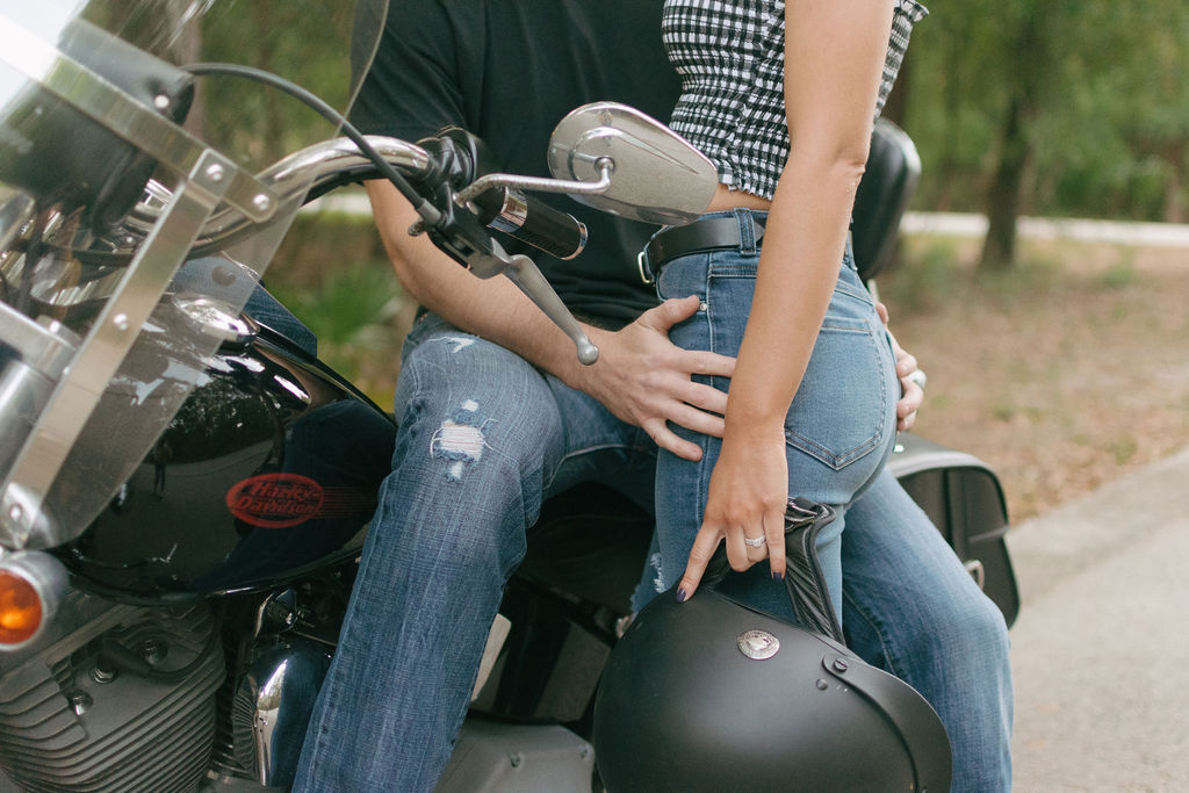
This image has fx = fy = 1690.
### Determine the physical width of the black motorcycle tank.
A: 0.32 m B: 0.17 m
A

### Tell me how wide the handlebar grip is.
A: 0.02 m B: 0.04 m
B

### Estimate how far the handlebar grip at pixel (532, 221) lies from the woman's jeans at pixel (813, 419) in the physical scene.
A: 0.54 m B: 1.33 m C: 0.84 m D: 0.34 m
D

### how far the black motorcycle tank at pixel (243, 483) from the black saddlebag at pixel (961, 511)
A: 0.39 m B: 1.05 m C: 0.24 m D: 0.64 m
B

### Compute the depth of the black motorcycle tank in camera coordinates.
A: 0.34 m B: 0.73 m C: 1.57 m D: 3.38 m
C

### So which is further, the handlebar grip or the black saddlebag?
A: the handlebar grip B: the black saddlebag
B

